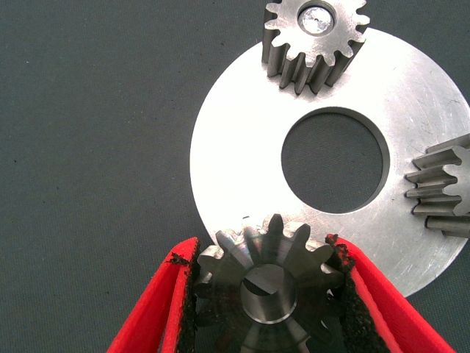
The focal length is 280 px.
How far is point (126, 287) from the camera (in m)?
0.131
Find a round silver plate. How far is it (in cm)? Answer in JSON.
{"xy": [392, 88], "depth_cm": 13.7}
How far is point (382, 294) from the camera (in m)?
0.069
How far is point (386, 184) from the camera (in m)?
0.131
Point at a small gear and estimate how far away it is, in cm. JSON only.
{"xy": [443, 178], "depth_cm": 11.0}
